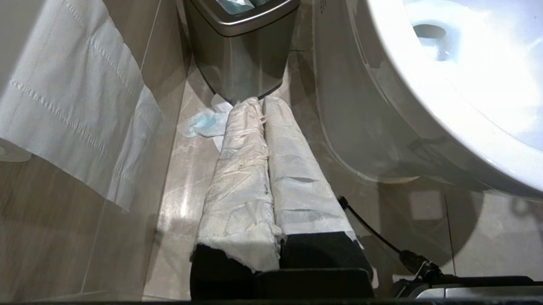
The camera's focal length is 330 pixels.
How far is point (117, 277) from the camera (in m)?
0.530
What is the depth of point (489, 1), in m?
0.544
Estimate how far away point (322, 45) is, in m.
0.798
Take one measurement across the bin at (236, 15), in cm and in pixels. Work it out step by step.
True span ≈ 22.2 cm
Opposite edges: (188, 26), (298, 3)
Span in pixels = √((298 − 188)² + (26 − 3)²) = 112 px
